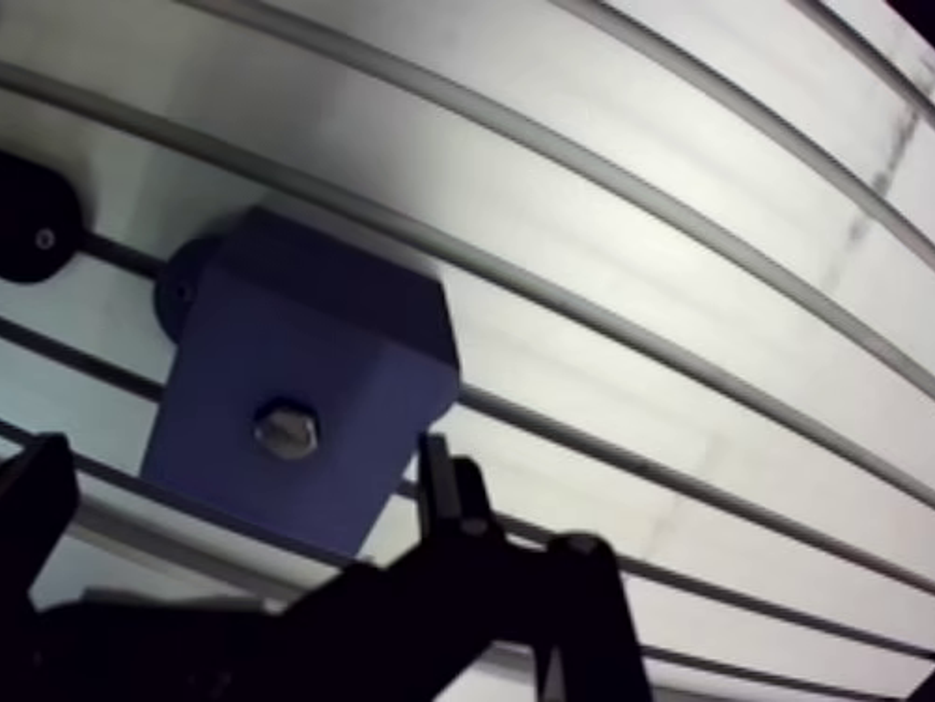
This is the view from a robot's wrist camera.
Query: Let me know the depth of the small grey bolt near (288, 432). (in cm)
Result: 20.2
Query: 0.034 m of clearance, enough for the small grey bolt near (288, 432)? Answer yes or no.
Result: yes
